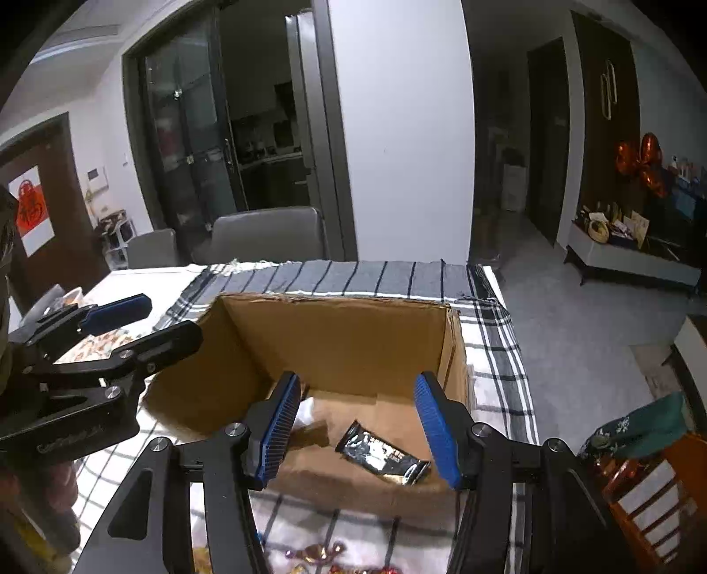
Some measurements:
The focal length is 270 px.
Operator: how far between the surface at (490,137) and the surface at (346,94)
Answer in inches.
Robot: About 103.9 inches apart.
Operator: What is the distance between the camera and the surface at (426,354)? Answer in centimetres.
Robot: 24.9 centimetres or so.
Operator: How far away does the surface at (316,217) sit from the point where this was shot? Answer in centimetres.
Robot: 64.6 centimetres.
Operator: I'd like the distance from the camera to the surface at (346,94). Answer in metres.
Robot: About 0.955 metres.
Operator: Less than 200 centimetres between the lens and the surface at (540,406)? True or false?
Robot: true
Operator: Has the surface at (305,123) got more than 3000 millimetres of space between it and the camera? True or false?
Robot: false
